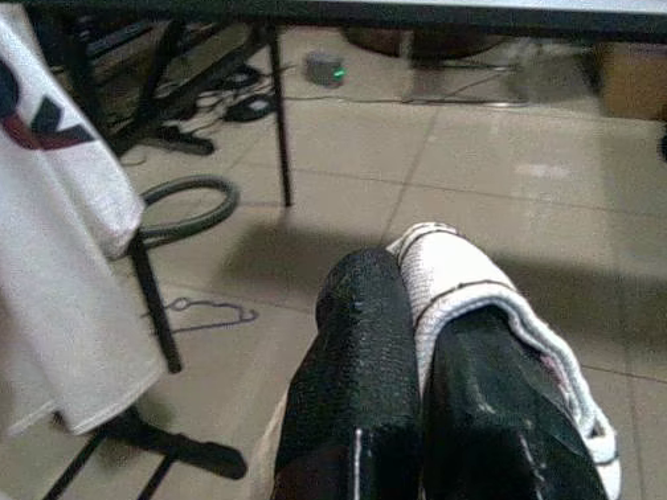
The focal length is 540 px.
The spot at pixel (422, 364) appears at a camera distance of 0.07 m.
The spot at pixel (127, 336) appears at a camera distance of 0.63 m.
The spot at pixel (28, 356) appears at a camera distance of 0.57 m.
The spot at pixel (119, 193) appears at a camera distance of 0.57 m.
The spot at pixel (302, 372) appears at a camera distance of 0.07 m.
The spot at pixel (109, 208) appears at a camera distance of 0.57 m.
